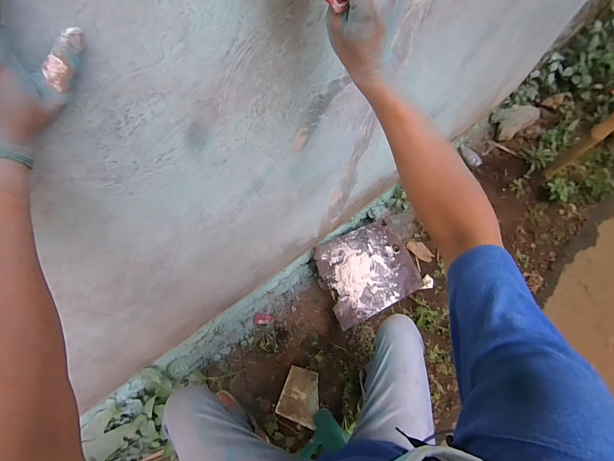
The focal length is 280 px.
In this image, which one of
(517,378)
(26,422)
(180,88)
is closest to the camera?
(26,422)

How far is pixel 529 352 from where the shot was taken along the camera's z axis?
0.23m

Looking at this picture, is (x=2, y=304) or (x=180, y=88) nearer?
(x=2, y=304)

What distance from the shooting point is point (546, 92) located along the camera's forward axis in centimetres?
176.4

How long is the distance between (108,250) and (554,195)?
6.230 feet

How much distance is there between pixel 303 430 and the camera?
1.01m

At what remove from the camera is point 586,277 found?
1345 mm

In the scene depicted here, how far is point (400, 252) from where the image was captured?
1252mm

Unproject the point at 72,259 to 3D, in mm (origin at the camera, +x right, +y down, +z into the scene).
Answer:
(-359, 45, 433)

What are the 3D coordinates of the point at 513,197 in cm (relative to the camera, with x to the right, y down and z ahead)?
(107.6, -17.0, 147.8)

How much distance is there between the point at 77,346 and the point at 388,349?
0.70 m

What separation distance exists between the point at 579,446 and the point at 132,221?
54.6 centimetres

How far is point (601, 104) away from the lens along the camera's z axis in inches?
73.43

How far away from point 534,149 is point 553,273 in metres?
0.70

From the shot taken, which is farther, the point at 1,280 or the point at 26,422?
the point at 1,280

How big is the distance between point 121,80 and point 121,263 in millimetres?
335

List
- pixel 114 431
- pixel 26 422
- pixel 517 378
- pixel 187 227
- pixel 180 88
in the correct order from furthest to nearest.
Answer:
1. pixel 114 431
2. pixel 187 227
3. pixel 180 88
4. pixel 517 378
5. pixel 26 422

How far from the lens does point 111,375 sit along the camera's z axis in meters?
0.85

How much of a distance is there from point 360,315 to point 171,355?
726 millimetres

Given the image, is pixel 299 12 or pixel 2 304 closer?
pixel 2 304

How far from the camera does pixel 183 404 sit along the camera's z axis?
2.101ft

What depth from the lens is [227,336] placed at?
113.6 centimetres

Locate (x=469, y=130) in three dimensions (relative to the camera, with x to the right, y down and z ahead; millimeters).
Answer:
(922, -563, 1604)
